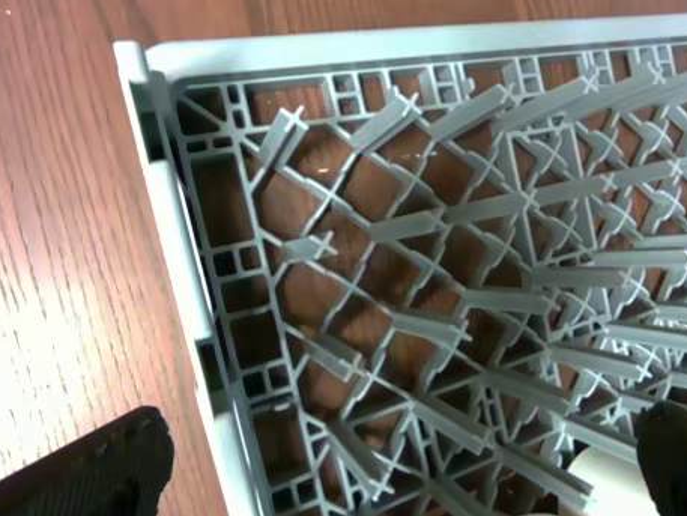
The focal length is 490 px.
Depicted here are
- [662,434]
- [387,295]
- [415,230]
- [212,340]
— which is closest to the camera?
[662,434]

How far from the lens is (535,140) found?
327 millimetres

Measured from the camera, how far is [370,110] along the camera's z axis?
0.976ft

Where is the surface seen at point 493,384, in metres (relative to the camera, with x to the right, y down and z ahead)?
(0.096, 0.080, 0.301)

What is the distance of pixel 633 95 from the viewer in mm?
326

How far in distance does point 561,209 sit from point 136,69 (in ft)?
0.935

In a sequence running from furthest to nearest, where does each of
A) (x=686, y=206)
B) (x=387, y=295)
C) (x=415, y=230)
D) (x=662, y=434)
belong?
(x=686, y=206) → (x=387, y=295) → (x=415, y=230) → (x=662, y=434)

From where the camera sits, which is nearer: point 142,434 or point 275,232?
point 142,434

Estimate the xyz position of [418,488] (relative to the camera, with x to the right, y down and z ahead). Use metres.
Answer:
(0.046, 0.141, 0.294)

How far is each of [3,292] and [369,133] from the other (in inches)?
7.95

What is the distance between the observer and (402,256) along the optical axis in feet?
1.020

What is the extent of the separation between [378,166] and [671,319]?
10.37 inches

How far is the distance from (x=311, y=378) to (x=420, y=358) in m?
0.073

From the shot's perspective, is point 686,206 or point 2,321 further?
point 686,206

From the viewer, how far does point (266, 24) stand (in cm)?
29.8

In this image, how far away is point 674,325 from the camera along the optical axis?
0.369 m

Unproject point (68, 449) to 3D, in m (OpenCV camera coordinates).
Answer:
(-0.041, 0.029, 0.078)

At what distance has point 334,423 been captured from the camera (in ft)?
0.906

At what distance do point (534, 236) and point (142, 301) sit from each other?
10.03 inches

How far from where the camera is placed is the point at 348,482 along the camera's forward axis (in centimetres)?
28.4

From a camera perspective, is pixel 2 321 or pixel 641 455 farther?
pixel 2 321

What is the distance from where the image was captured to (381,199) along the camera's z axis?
308 millimetres

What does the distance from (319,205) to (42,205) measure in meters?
0.142
